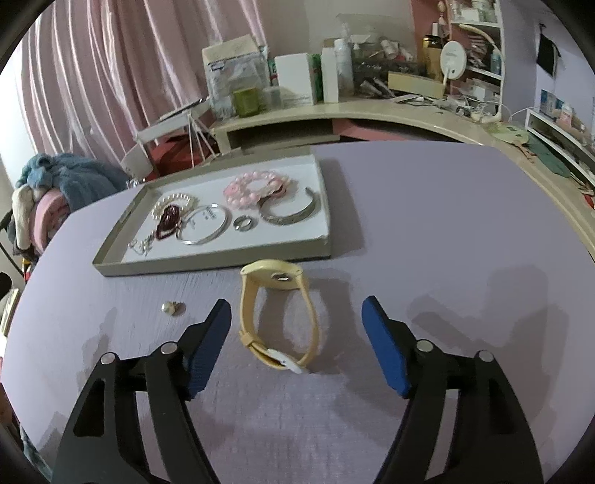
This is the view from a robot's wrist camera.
What is the Euclidean distance between the silver cuff near (293, 216) and the cluttered desk near (372, 108)?
(a) 54 mm (b) 119 mm (c) 259 mm (d) 567 mm
d

Is the separation between the silver cuff near (293, 216) and the camera under 400 mm?
(a) No (b) Yes
b

Compute the depth of the grey tray near (208, 262) in camera coordinates.
(a) 199 mm (b) 104 mm
a

Q: distance between the small pearl stud near (169, 308) and the yellow watch near (273, 277)?
(a) 103 mm (b) 22 mm (c) 48 mm
a

Checking: how far is the grey tray near (208, 262) from pixel (442, 126)?
(a) 622 mm (b) 314 mm
a

Depth to pixel (171, 228), please.
(a) 268 mm (b) 578 mm (c) 2688 mm (d) 1246 mm
a

the depth at the cluttered desk near (372, 108)?
(a) 284 mm (b) 587 mm
b

